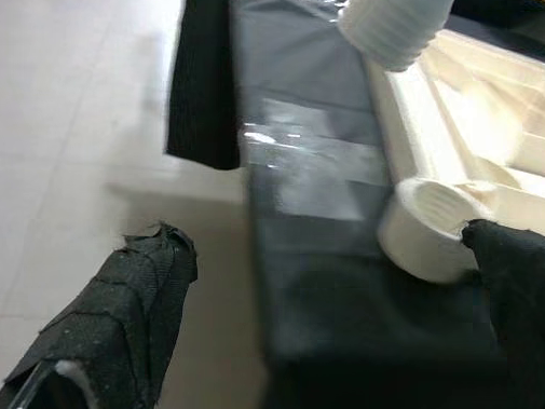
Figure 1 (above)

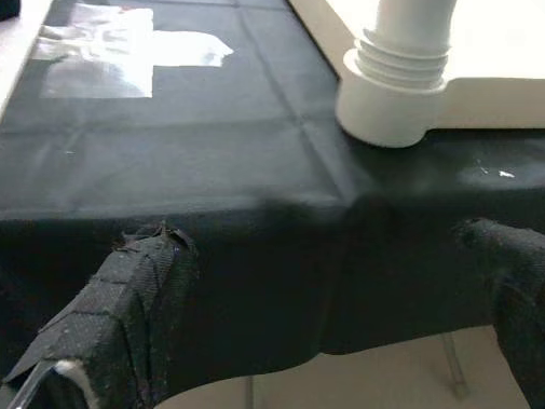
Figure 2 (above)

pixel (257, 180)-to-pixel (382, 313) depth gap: 0.04 m
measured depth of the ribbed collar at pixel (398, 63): 0.22 m
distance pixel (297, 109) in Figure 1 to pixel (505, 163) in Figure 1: 0.19 m
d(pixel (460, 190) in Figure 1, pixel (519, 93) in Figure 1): 0.33 m
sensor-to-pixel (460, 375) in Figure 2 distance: 0.86 m
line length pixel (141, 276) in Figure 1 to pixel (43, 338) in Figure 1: 0.02 m
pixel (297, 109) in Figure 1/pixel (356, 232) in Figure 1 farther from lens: Pixel (297, 109) in Figure 1
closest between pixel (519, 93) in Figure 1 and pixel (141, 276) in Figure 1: Pixel (141, 276) in Figure 1
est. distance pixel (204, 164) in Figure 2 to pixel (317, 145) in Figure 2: 0.06 m
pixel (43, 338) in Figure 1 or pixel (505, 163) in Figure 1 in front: Pixel (43, 338) in Figure 1
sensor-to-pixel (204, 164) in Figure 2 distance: 0.22 m
